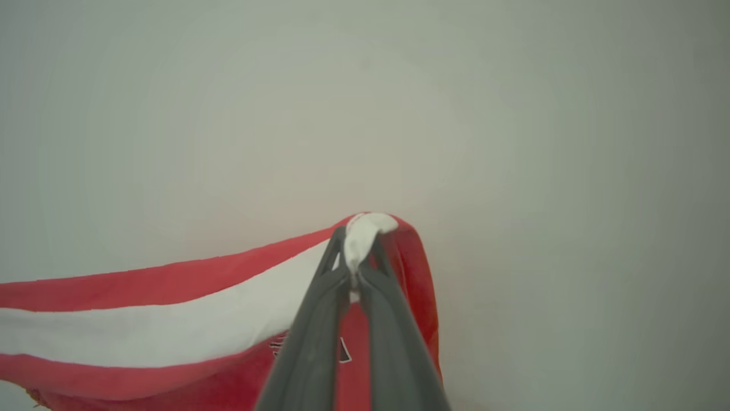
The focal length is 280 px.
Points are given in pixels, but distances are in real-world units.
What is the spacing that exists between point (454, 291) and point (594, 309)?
0.123 metres

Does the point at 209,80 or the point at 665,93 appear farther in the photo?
the point at 209,80

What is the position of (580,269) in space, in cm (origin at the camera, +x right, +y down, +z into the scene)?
(18.1, 3.5, 23.3)

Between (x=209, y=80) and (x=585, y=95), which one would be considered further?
(x=209, y=80)

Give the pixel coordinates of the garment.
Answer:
(171, 325)

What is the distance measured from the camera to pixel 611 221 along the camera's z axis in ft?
0.702

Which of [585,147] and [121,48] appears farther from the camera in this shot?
[121,48]

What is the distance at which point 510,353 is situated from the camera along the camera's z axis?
0.274m

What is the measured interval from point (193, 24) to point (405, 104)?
18.9 cm

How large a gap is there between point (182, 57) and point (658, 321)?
47.5 cm

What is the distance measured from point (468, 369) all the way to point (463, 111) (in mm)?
244

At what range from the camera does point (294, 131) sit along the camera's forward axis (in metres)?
0.227

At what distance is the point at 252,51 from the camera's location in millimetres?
220

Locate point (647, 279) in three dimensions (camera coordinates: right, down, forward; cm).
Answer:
(23.5, 4.4, 22.5)

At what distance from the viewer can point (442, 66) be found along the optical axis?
0.198m

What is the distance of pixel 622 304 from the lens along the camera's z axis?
0.237 m

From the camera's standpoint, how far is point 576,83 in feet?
0.604

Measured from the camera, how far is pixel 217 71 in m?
0.228
